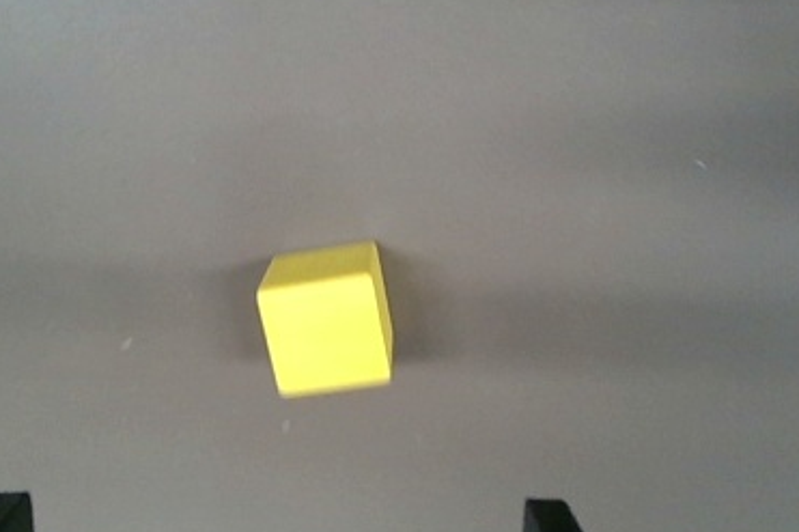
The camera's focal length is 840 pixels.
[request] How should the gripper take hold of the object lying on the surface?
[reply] Grasp it by two opposite sides.
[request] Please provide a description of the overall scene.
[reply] A single yellow cube rests on a plain grey surface, with soft shadows extending to either side of it. A few small pale specks are visible on the surface. Two dark gripper tips appear along the bottom edge of the photo.
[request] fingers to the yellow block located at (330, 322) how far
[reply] 0.192 meters
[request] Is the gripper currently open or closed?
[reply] It is open.
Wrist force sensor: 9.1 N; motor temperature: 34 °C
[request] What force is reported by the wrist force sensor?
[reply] The wrist force sensor reports a force of 9.1 N.
